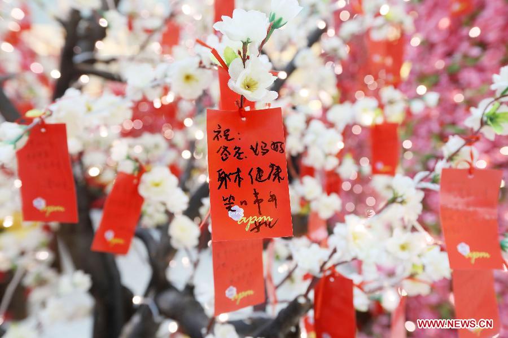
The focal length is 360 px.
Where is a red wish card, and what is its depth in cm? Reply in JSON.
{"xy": [247, 175], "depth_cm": 29.6}
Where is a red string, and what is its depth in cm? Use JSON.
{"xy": [214, 53], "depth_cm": 27.7}
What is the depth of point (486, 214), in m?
0.37
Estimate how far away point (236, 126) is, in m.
0.30
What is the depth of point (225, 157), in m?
0.29
